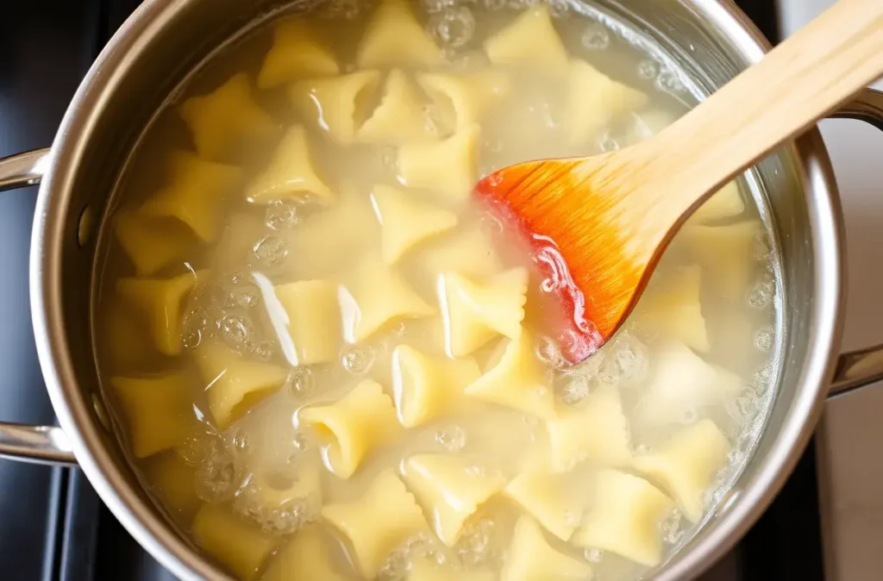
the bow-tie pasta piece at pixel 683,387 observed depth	43 cm
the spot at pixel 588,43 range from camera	46 cm
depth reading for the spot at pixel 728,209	45 cm
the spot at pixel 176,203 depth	43 cm
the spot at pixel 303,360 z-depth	42 cm
